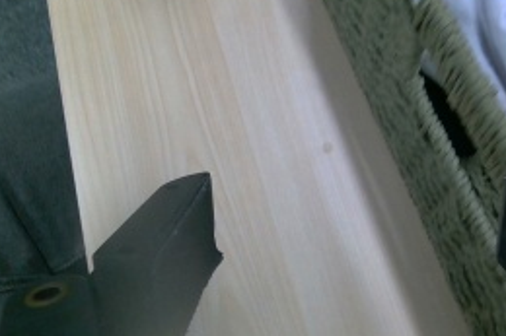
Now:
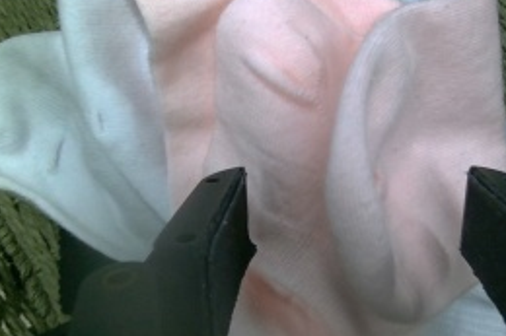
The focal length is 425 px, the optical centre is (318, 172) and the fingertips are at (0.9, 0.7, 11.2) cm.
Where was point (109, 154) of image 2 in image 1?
[503, 38]
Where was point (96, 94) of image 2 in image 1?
[504, 2]
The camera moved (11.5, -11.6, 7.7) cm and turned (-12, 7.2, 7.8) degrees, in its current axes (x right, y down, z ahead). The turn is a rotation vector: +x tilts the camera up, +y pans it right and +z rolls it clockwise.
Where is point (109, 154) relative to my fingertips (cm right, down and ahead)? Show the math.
Same point in image 1: (503, 38)
Lens distortion: small
Without the rotation = (503, 38) rotated by (12, -7.2, -7.8) degrees = (430, -82)
Parallax in x = 430 − 109 = 321 px
Pixels from centre = 430 − 318 = 112 px
Depth = (focal length × move right − pixels from centre × move ahead) / parallax = (425 × 11.5 − 112 × 7.7) / 321 = (4887.5 − 862.4) / 321 = 4025.1 / 321 = 12.5 cm
Right of the camera = (x − centre x) × depth / focal length = (109 − 318) × 12.5 / 425 = -6.1 cm
Down from the camera = (y − centre y) × depth / focal length = (154 − 172) × 12.5 / 425 = -0.5 cm
Offset = (right, down, depth) − fingertips = (-6.1, -0.5, 12.5) − (0.9, 0.7, 11.2) = (-7.0, -1.2, 1.3) cm
Would closing now pinch that exact spot? no
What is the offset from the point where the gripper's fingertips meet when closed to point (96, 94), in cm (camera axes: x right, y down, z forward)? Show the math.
Same point in image 1: (504, 2)
Lens distortion: small
Without the rotation = (504, 2) rotated by (12, -7.2, -7.8) degrees = (429, -124)
Parallax in x = 429 − 96 = 333 px
Pixels from centre = 429 − 318 = 111 px
Depth = (focal length × move right − pixels from centre × move ahead) / parallax = (425 × 11.5 − 111 × 7.7) / 333 = (4887.5 − 854.7) / 333 = 4032.8 / 333 = 12.1 cm
Right of the camera = (x − centre x) × depth / focal length = (96 − 318) × 12.1 / 425 = -6.3 cm
Down from the camera = (y − centre y) × depth / focal length = (94 − 172) × 12.1 / 425 = -2.2 cm
Offset = (right, down, depth) − fingertips = (-6.3, -2.2, 12.1) − (0.9, 0.7, 11.2) = (-7.2, -2.9, 0.9) cm
Would closing now pinch that exact spot? no
